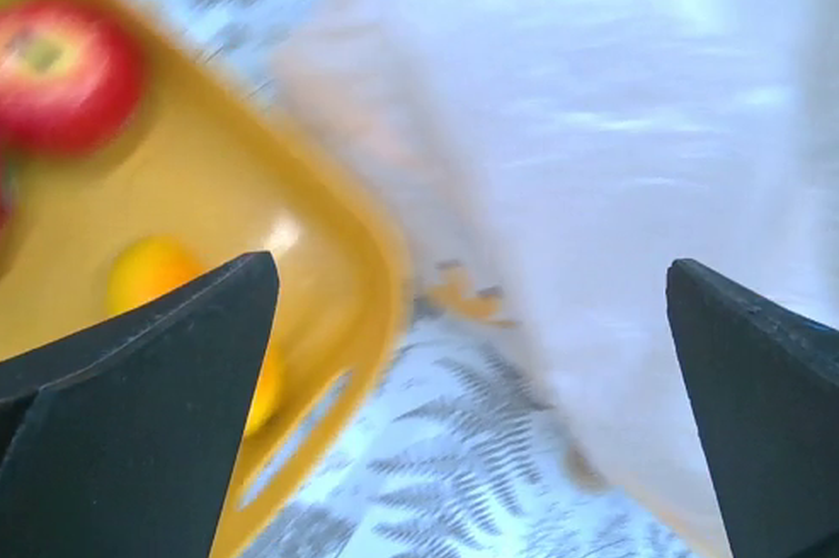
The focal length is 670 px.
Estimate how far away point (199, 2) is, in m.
0.403
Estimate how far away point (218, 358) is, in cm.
11.8
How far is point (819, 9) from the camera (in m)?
0.260
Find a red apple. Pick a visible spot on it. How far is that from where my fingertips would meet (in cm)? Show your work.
Where the fingertips would meet: pixel (468, 272), depth ≈ 14.9 cm
Red apple: pixel (51, 67), depth ≈ 31.6 cm
Ahead = object depth − fingertip depth = 31.6 − 14.9 = 16.7 cm
Right of the fingertips ≈ -20.1 cm
Down from the fingertips ≈ -7.8 cm
Straight-line distance = √(ahead² + right² + down²) = √(16.7² + (-20.1)² + (-7.8)²) = 27.3 cm
